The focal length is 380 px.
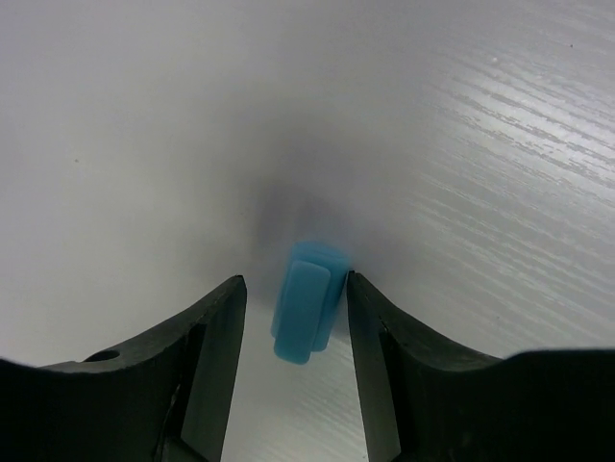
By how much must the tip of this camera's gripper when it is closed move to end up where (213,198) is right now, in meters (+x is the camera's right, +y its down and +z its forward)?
(-0.034, -0.033, 0.006)

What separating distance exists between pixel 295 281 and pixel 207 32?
100 mm

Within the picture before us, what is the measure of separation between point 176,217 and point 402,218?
0.09m

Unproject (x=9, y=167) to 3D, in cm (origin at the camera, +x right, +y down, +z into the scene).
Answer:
(-14.0, -3.1, 17.5)

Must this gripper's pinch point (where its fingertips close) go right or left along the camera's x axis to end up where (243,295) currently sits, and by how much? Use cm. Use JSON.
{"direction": "left", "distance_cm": 2.0}

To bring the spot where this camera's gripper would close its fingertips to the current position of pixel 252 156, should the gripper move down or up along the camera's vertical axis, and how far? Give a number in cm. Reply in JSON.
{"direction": "up", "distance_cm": 4.9}

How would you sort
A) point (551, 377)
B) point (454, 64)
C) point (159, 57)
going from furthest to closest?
point (159, 57) > point (454, 64) > point (551, 377)

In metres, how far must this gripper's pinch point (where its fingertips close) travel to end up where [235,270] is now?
0.03

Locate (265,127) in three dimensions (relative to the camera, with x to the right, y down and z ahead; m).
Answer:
(-0.017, -0.040, 0.144)

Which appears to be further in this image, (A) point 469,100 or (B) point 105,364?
(A) point 469,100

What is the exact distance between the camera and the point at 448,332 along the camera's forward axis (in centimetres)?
14.3

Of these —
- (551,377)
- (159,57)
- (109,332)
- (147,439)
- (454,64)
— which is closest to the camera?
(551,377)

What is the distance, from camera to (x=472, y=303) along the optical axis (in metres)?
0.14

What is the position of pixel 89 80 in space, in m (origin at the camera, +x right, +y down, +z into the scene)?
(-0.092, -0.064, 0.157)

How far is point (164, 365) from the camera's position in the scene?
0.07 meters

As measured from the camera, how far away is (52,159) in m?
0.17

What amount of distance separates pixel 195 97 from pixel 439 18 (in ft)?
0.30

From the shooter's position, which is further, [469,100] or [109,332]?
[109,332]

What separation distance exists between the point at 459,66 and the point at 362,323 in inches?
3.54

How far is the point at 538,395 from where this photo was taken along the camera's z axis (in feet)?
0.11

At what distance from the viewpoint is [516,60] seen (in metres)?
0.12

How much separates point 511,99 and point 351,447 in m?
0.15

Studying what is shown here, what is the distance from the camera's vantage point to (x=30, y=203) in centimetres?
17.6

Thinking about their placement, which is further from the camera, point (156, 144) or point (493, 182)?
point (156, 144)

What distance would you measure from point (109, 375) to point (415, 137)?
11.7 centimetres

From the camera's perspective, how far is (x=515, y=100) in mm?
124

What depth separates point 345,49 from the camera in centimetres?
13.3
